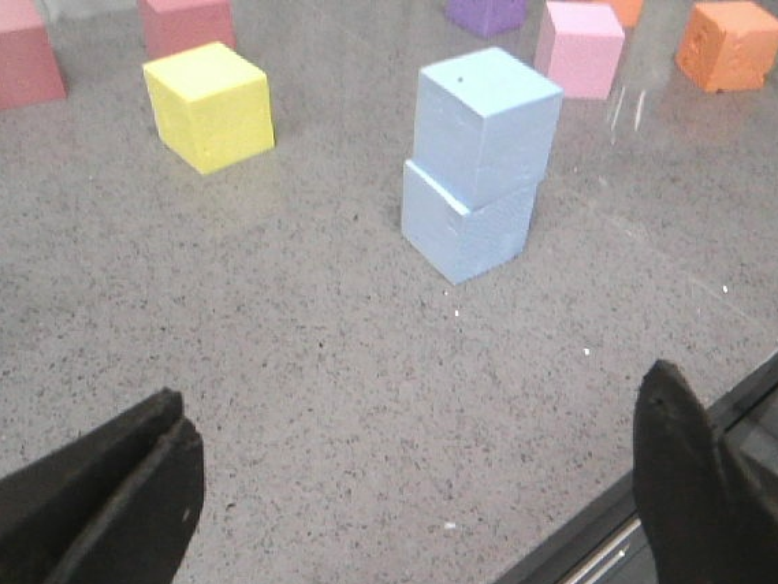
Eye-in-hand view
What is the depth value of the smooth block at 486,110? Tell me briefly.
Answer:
Roughly 34.7 centimetres.
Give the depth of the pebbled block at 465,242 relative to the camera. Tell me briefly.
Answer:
The camera is 40.4 centimetres from the pebbled block at 465,242.
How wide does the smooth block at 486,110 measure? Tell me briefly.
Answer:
7.9 centimetres wide.
